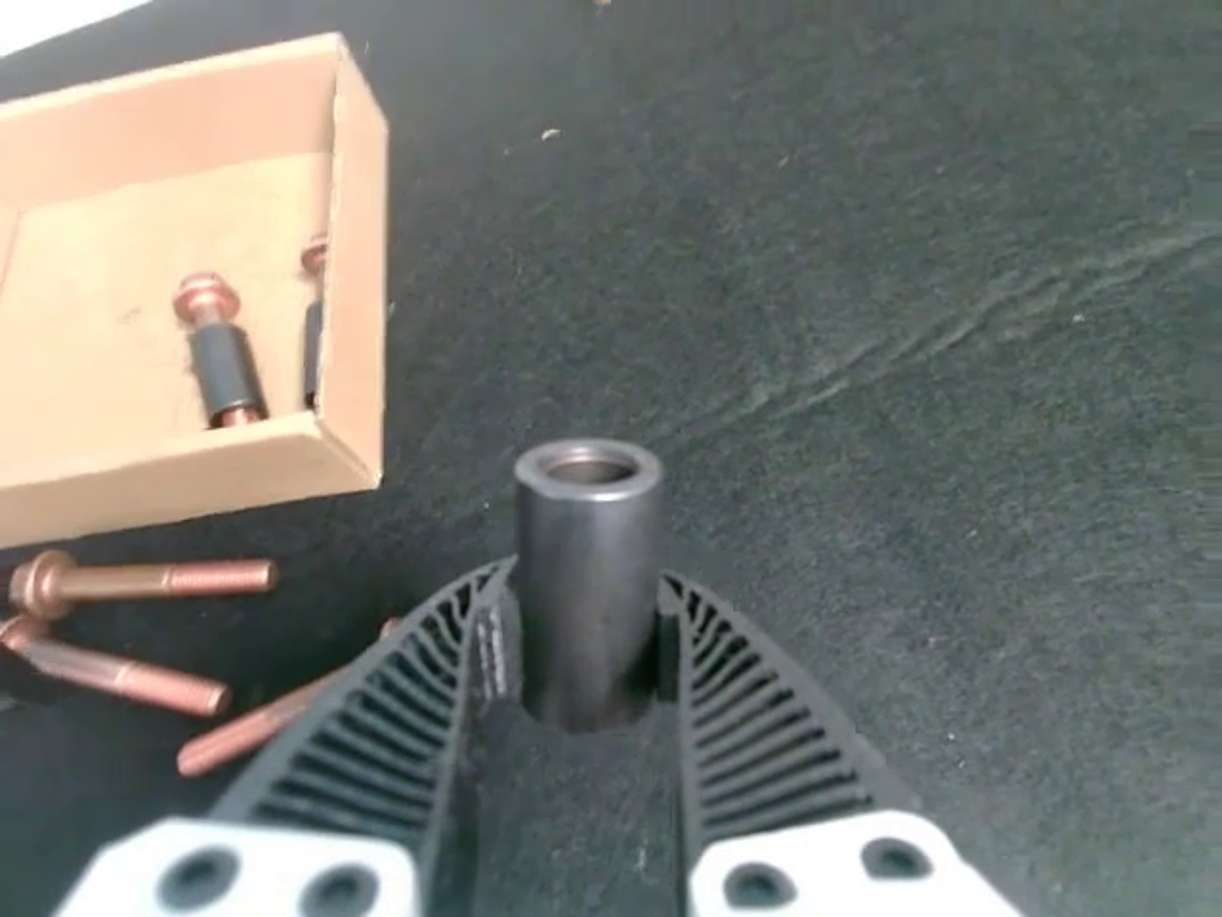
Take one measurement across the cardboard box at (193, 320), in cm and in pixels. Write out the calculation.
True size ≈ 15.2 cm
Edge pixels: (193, 62), (193, 516)
Size in the image = 516 - 62 = 454 px
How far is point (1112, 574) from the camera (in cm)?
21.7
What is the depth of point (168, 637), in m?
0.26
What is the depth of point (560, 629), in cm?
12.3
